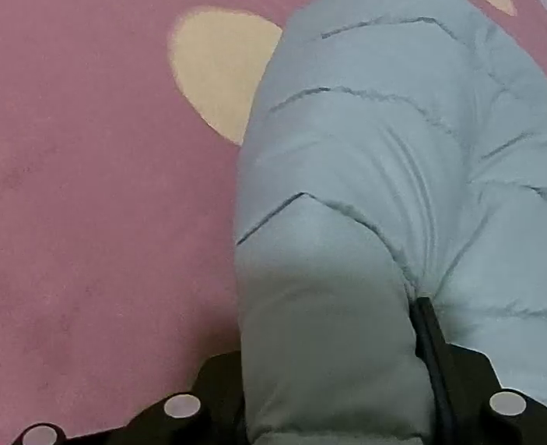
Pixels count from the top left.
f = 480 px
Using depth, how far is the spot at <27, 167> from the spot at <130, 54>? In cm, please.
About 7.7 cm, straight-line.
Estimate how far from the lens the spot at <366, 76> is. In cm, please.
Roughly 12.4 cm from the viewpoint.
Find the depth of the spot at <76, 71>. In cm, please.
Approximately 19.2 cm.
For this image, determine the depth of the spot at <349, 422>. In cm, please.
Its depth is about 7.1 cm.
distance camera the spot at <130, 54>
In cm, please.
Roughly 21.0 cm from the viewpoint.
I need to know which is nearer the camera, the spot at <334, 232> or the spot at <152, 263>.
Looks like the spot at <334, 232>.
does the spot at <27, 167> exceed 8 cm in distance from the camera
Yep
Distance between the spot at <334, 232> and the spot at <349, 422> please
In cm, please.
Approximately 3.7 cm.
